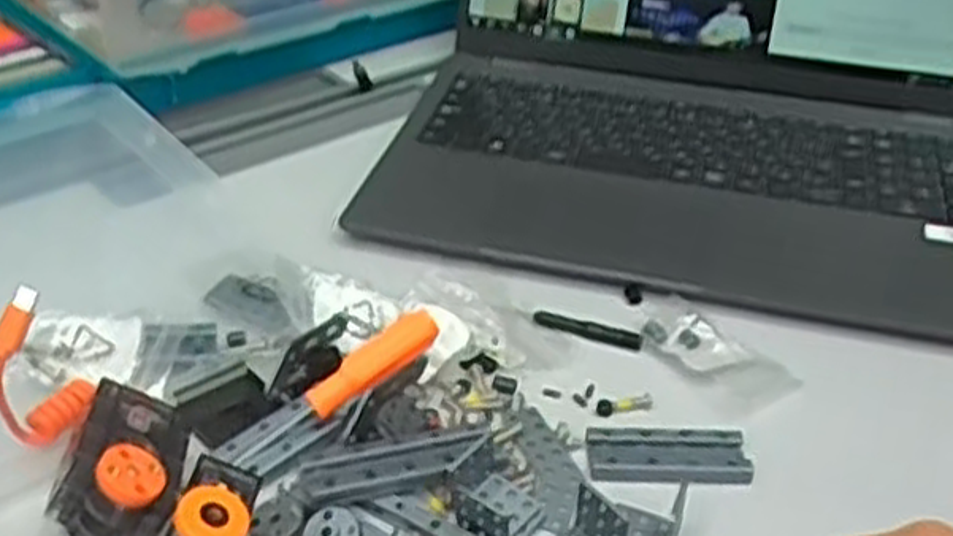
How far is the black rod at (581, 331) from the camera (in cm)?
51.5
